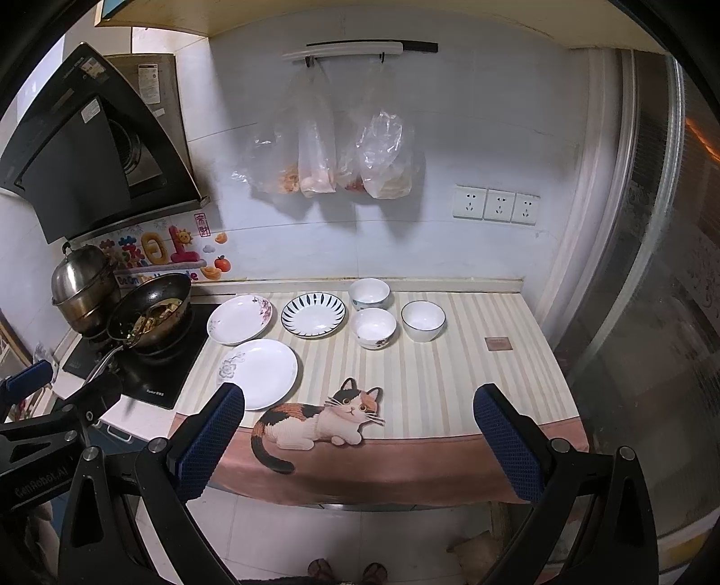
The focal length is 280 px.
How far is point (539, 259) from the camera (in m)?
0.826
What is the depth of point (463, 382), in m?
0.652
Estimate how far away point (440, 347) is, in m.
0.743
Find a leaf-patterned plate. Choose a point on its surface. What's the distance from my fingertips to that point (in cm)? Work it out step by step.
Where the fingertips would meet: pixel (365, 384), depth ≈ 12.9 cm
Leaf-patterned plate: pixel (311, 315), depth ≈ 85.2 cm
Forward = object depth - fingertip depth = 85.2 - 12.9 = 72.3 cm
Right of the fingertips ≈ -16.1 cm
Down from the fingertips ≈ -1.2 cm
Total distance = √(forward² + right² + down²) = √(72.3² + (-16.1)² + (-1.2)²) = 74.1 cm
